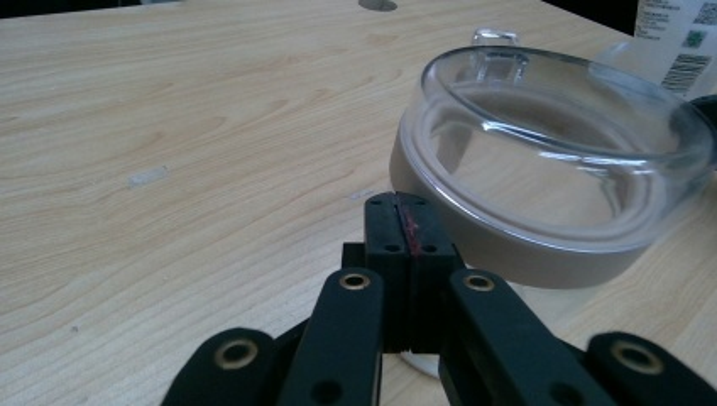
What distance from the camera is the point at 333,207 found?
0.212m

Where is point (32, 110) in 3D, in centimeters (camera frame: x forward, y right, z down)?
(24.6, -22.0, -6.3)

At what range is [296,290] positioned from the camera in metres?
0.173

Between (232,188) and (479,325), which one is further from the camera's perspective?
(232,188)

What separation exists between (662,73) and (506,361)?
0.383m

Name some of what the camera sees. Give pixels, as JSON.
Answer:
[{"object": "clear glass cup", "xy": [548, 161]}]

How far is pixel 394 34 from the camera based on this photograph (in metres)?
0.393

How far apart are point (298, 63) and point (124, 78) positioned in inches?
5.48

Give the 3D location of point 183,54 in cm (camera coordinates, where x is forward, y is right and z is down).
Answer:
(31.9, -15.4, -13.0)

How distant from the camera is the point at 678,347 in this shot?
17.1 cm

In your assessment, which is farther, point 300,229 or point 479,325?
point 300,229

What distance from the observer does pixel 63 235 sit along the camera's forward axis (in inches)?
7.15

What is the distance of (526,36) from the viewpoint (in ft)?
1.403

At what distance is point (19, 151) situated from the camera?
0.718 ft

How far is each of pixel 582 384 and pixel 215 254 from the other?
16.9 cm

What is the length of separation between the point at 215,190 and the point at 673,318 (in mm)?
250

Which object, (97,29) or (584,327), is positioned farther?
(97,29)

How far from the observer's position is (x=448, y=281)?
7.4cm
